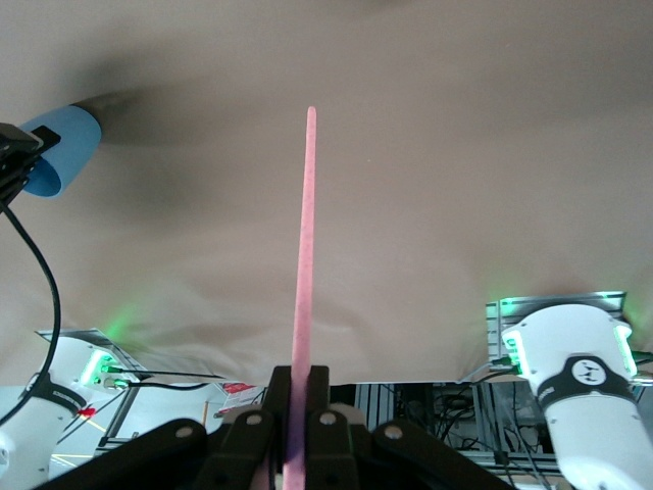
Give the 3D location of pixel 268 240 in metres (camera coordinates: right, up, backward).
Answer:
(-0.093, 0.010, -0.609)

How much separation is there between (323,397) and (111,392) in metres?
1.020

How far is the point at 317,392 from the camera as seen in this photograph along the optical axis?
136 millimetres

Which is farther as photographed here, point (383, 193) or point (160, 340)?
point (160, 340)

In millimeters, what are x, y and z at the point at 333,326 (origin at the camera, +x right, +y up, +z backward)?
(8, -151, -751)

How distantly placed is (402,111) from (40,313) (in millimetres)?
903

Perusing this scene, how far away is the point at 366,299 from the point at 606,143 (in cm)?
40.2

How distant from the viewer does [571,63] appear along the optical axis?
1.245 feet

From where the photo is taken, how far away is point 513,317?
25.92 inches

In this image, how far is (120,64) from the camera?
443 millimetres

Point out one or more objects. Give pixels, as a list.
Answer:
- stick (305, 256)

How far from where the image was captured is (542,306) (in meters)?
0.630

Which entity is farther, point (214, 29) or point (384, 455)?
point (214, 29)

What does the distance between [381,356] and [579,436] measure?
377 mm

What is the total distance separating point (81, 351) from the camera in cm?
90.9

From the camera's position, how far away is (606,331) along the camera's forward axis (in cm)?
58.3

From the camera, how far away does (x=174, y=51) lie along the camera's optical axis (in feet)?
1.392

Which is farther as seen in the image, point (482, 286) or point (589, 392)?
point (482, 286)
